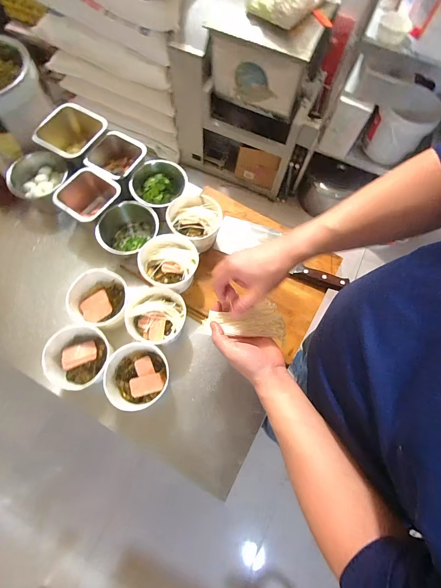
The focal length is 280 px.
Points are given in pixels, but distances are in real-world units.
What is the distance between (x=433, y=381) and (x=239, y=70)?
138.3 cm

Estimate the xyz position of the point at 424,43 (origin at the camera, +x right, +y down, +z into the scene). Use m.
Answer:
(0.681, -0.837, 0.948)

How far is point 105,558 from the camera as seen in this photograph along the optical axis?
1.150m

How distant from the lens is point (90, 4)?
1.215 m

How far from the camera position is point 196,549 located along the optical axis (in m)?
1.200

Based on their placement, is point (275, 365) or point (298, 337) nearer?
point (275, 365)

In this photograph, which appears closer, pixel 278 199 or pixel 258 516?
pixel 258 516

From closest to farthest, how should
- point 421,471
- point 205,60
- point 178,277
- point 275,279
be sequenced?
point 421,471, point 275,279, point 178,277, point 205,60

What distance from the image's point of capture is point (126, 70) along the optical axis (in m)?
1.410

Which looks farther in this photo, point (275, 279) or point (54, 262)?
point (54, 262)

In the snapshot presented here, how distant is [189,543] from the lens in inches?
47.99

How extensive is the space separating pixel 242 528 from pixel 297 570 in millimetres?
263

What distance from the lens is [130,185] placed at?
672 mm

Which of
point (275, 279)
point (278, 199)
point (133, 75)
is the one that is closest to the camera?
point (275, 279)

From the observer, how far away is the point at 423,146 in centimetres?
129.8

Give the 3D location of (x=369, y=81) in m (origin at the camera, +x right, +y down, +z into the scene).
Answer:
(0.583, -0.831, 1.112)

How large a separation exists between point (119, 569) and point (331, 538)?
51.28 inches

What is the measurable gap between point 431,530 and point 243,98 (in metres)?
1.569

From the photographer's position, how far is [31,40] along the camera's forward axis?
147.0cm

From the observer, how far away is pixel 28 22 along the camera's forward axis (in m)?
1.432

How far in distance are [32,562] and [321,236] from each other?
158.0 cm

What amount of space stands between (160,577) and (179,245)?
137.5cm

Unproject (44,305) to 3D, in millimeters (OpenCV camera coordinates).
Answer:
(-402, 27, 648)
